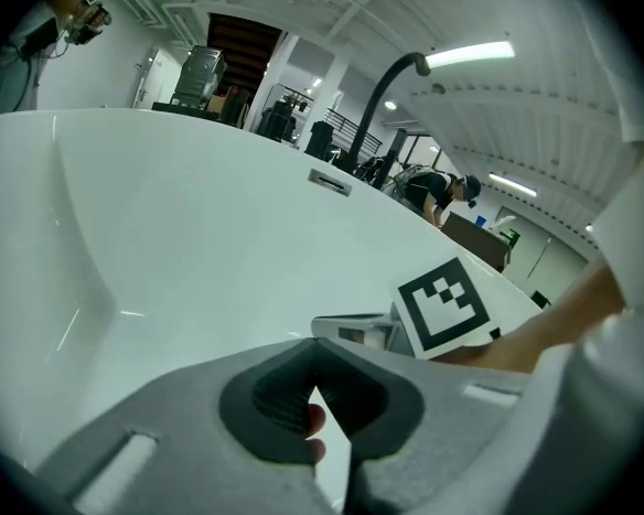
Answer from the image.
Input: Distance to pixel (306, 240) exceeds distance to pixel (261, 181) by how much, in inches?
Output: Around 3.7 in deeper.
Input: Work out how much farther pixel (469, 214) lies from the camera than pixel (231, 172) does. Give it in inches.
Output: 166.9 in behind.
Input: Need depth of pixel (451, 231) from the camera. Give it in inches.
Output: Roughly 39.7 in.
